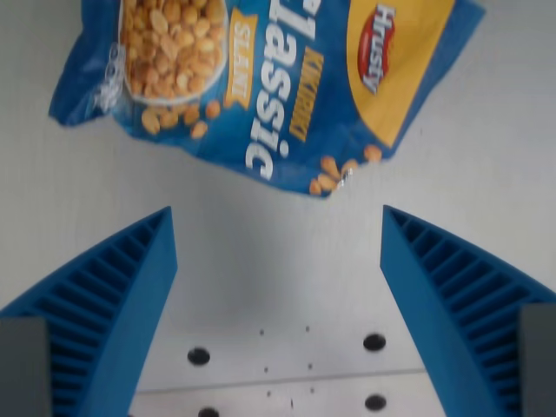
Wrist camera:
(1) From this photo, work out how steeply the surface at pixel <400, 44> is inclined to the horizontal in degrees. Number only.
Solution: 18
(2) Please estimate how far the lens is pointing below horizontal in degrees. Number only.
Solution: 67
